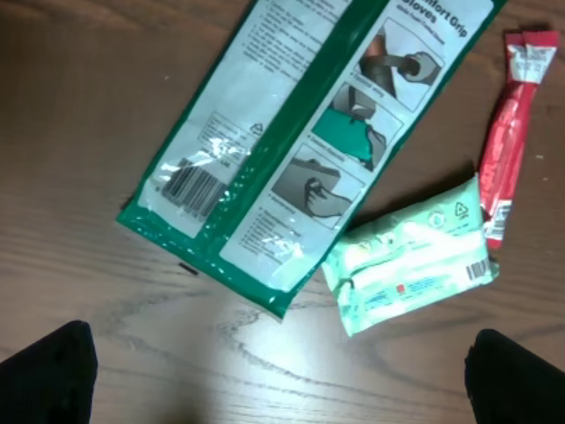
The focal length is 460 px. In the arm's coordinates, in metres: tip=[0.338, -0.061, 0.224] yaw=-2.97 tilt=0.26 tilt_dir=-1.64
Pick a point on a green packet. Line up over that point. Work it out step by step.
Green packet: pixel (370, 16)
Going straight down, the gripper lands at: (264, 177)
Gap right in the picture ≈ 0.067 m
Gap up in the picture ≈ 0.104 m
Picture right, in the arm's axes = (cos(yaw), sin(yaw)) = (cos(-2.97), sin(-2.97)) = (-0.985, -0.171)
Picture up, in the arm's axes = (-sin(yaw), cos(yaw)) = (0.171, -0.985)
Move = gap right × picture right + gap up × picture up = 0.067 × (-0.985, -0.171) + 0.104 × (0.171, -0.985) = (-0.048, -0.114) m
New position = tip + move = (0.338, -0.061) + (-0.048, -0.114) = (0.290, -0.175) m
Distance to move = √((-0.048)² + (-0.114)²) = 0.124 m
Lined up already (within 0.02 m)? 0.124 ≥ 0.02, so no
